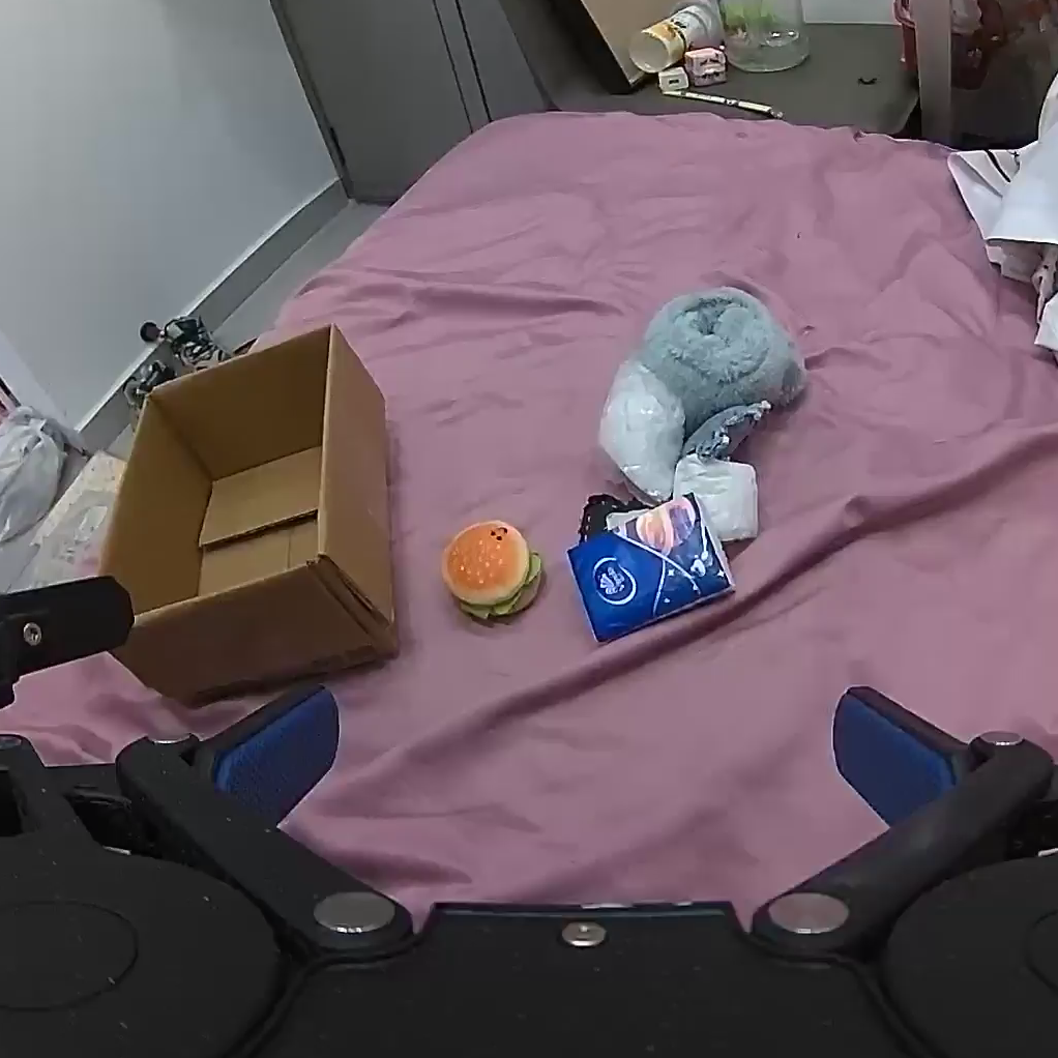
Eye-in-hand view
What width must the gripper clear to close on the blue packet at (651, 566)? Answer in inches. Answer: I'd estimate 3 in.
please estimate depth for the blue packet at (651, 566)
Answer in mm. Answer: About 369 mm from the camera.
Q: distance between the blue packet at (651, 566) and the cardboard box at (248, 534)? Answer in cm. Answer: Approximately 29 cm.
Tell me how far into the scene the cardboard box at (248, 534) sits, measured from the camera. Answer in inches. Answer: Depth: 19 in.
